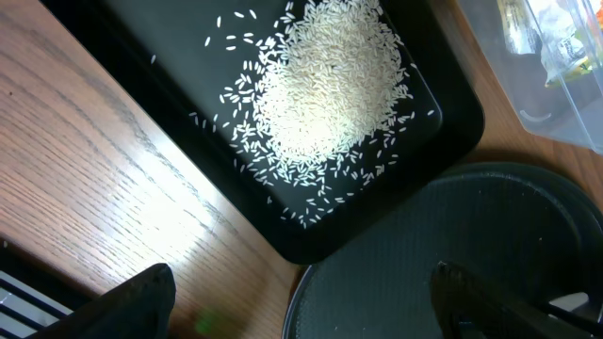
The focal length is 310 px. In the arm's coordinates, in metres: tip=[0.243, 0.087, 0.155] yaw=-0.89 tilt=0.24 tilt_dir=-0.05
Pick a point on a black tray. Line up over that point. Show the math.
Black tray: at (122, 28)
Where the gripper would land: (271, 155)
Offset right in the picture ≈ -0.102 m
Offset up in the picture ≈ 0.094 m
Picture right, in the arm's axes = (cos(yaw), sin(yaw)) = (cos(-0.89), sin(-0.89)) = (0.629, -0.777)
Picture up, in the arm's axes = (-sin(yaw), cos(yaw)) = (0.777, 0.629)
Move = offset right · picture right + offset up · picture up = -0.102 · (0.629, -0.777) + 0.094 · (0.777, 0.629) = (0.009, 0.138) m
Target = tip + move = (0.243, 0.087) + (0.009, 0.138) = (0.252, 0.225) m
Length of the move = √(0.009² + 0.138²) = 0.138 m
Lined up before moving (within 0.02 m)? 0.138 ≥ 0.02, so no
